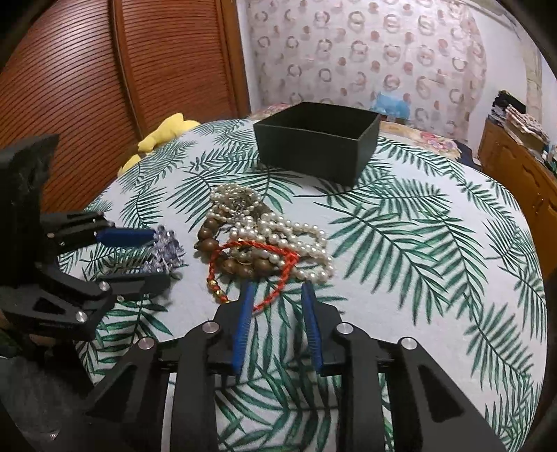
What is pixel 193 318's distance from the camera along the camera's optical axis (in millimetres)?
139

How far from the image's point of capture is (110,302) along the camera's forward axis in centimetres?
9.9

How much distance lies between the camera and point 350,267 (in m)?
0.155

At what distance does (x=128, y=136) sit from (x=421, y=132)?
166.1 centimetres

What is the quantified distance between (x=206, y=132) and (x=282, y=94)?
201.2cm

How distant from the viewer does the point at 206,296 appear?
0.497ft

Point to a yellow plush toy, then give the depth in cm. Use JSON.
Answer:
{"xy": [164, 136], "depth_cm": 63.0}

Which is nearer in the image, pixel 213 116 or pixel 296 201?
pixel 296 201

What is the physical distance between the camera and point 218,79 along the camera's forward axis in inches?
41.47

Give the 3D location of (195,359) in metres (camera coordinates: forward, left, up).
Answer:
(0.059, 0.027, -0.042)

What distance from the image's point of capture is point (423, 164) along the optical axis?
0.244 metres

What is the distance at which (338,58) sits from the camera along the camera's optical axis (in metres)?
1.431

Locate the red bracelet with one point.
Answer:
(254, 271)

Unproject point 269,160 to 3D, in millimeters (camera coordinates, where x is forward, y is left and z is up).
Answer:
(259, 9, 93)

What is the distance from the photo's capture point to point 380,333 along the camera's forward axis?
11.7 centimetres

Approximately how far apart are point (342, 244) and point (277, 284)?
0.063m

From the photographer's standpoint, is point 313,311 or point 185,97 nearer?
point 313,311

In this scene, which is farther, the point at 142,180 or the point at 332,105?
the point at 142,180

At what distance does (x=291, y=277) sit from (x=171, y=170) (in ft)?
0.885
